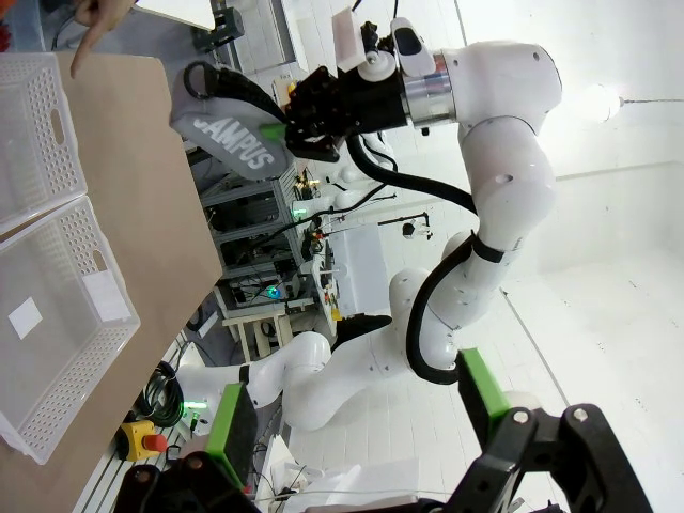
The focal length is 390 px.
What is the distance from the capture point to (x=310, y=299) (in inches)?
101.77

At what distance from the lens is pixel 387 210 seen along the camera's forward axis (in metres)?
3.480

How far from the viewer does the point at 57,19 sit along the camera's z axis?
3.685 feet

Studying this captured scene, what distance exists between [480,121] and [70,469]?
0.721m

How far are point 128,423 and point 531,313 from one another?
10.003ft

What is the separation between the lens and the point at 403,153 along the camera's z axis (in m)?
3.244

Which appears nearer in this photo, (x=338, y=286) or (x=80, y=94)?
(x=80, y=94)

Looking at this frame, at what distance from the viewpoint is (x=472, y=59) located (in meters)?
0.359

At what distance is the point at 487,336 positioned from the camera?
2.855m

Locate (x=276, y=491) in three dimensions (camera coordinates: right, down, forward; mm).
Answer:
(-179, 696, 1046)

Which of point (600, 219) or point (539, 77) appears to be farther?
point (600, 219)

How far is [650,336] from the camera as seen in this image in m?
2.090

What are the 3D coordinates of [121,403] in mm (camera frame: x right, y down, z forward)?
(-366, 238, 567)

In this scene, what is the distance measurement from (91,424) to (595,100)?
125.64 inches

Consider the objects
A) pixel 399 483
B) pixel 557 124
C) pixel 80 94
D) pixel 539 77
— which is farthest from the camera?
pixel 557 124

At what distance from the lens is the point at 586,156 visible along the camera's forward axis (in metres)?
2.912

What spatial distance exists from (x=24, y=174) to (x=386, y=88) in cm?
50.0

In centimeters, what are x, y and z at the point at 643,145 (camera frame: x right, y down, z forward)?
(295.9, -113.8, 272.9)

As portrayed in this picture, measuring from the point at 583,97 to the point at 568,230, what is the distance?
1.254 m

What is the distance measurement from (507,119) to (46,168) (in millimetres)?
595

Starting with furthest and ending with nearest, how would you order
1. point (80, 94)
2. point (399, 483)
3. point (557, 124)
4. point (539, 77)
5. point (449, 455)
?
point (557, 124) → point (449, 455) → point (399, 483) → point (80, 94) → point (539, 77)

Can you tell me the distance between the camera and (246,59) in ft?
10.267

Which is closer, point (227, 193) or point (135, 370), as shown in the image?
point (135, 370)
